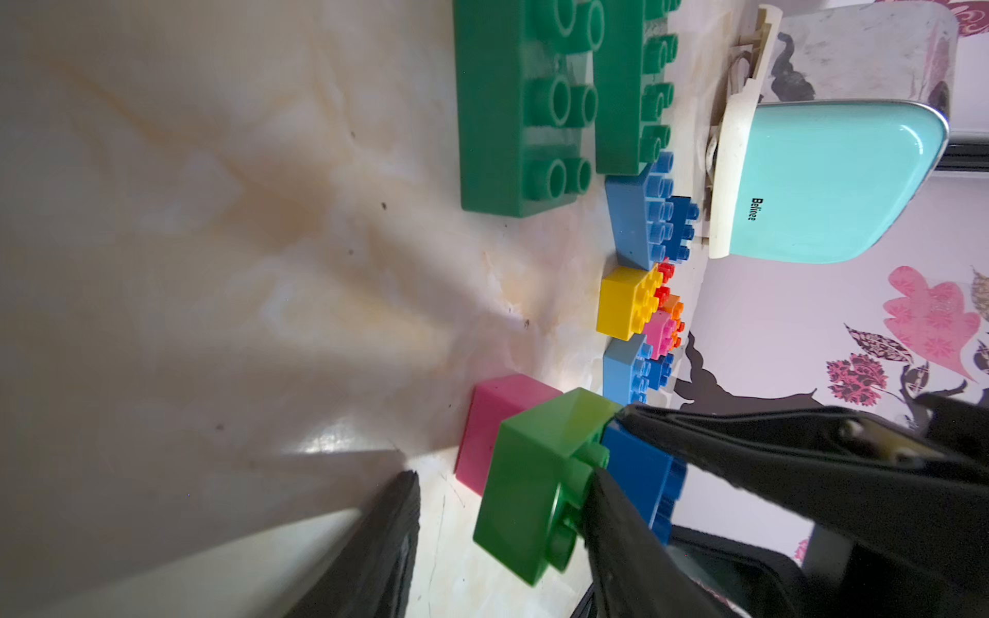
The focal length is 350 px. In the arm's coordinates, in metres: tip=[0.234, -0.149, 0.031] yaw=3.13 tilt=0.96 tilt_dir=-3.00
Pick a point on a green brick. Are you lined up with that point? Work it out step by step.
Green brick: at (534, 482)
Going straight down, the gripper lands at: (497, 492)
Gap right in the image ≈ -0.001 m
Gap up in the image ≈ 0.011 m
Image right, in the arm's axes = (cos(yaw), sin(yaw)) = (cos(3.13), sin(3.13)) = (-1.000, 0.012)
Image up, in the arm's axes = (-sin(yaw), cos(yaw)) = (-0.012, -1.000)
Move = gap right × image right + gap up × image up = -0.001 × (-1.000, 0.012) + 0.011 × (-0.012, -1.000) = (0.001, -0.011) m
New position = tip + move = (0.234, -0.149) + (0.001, -0.011) = (0.235, -0.160) m
Length of the move = √(0.001² + (-0.011)²) = 0.011 m
Lined up (within 0.02 m)? 0.011 < 0.02, so yes
